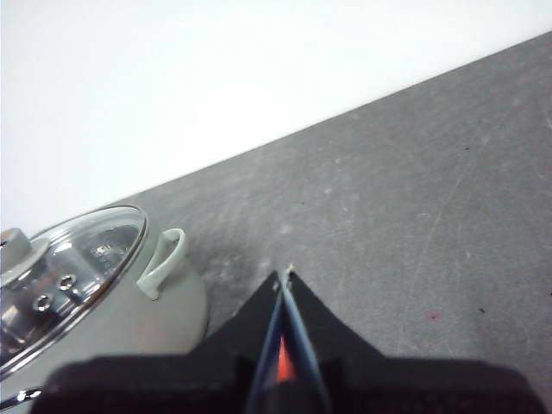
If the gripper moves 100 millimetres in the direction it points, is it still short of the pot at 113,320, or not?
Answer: yes
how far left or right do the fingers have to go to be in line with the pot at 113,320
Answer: 135 millimetres left
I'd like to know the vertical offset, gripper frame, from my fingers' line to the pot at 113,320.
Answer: 127 millimetres down
